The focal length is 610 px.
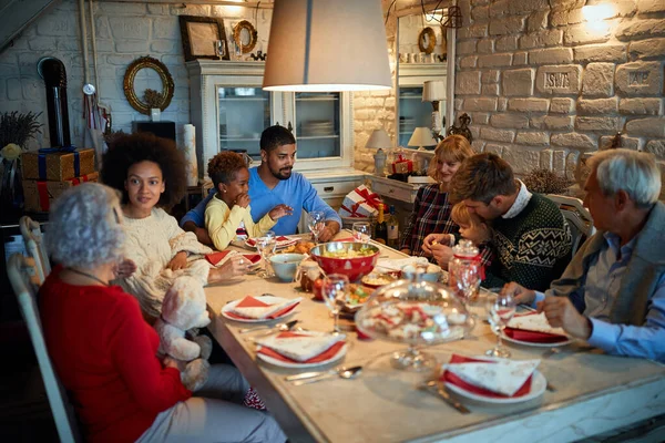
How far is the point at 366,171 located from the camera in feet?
18.5

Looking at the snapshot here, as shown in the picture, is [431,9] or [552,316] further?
[431,9]

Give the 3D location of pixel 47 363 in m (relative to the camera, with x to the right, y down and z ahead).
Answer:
(-0.72, 0.36, 1.54)

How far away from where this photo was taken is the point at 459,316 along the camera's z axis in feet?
5.14

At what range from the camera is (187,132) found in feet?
16.2

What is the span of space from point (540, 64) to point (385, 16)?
6.25 ft

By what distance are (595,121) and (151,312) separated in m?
2.50

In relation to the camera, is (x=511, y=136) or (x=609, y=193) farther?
(x=511, y=136)

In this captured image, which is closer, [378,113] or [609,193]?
[609,193]

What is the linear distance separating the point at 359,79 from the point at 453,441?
1213 millimetres

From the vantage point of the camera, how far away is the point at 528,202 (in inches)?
93.0

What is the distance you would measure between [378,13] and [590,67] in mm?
1738

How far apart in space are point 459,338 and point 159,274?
48.8 inches

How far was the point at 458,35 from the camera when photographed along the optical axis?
14.0 ft

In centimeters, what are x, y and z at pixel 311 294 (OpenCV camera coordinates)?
(-7, 26, 218)

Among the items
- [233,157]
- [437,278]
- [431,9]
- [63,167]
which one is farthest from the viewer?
[431,9]

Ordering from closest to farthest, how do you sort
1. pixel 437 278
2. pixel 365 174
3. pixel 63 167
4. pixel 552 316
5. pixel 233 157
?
1. pixel 552 316
2. pixel 437 278
3. pixel 233 157
4. pixel 63 167
5. pixel 365 174

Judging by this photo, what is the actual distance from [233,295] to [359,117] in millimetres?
3831

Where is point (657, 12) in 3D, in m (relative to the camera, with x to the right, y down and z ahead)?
(1.53, -0.99, 2.88)

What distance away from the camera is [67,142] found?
4.63 meters

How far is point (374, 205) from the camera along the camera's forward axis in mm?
4848

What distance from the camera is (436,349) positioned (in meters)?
1.69

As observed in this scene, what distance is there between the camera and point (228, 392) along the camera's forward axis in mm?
2125
